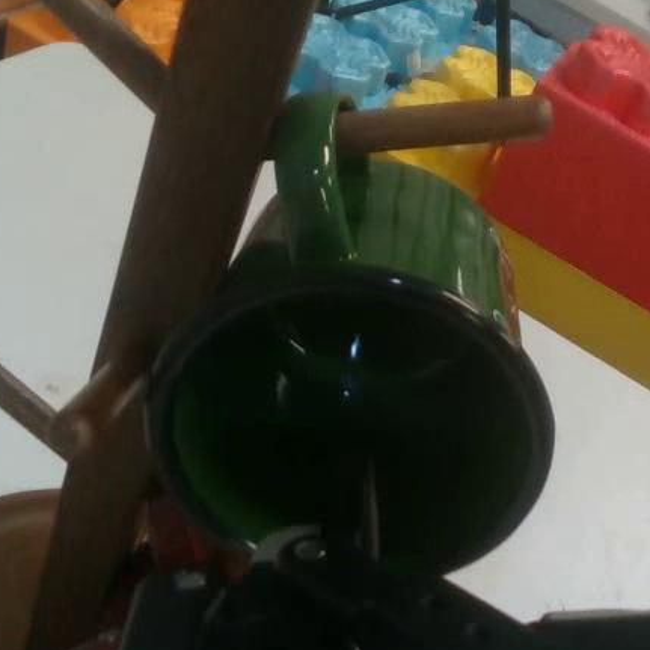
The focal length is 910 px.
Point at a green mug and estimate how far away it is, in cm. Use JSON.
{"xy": [356, 335], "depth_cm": 24.9}
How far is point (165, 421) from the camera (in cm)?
20.3
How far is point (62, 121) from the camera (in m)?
0.618
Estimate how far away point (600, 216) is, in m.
0.877
